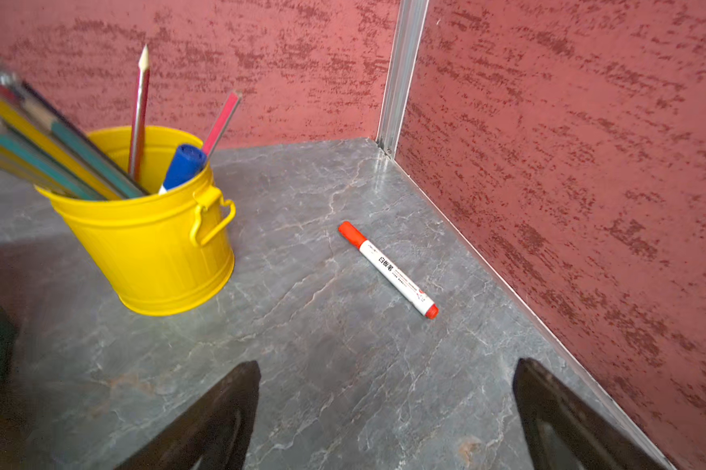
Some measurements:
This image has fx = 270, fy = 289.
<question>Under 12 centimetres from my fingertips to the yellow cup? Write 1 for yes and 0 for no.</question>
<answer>0</answer>
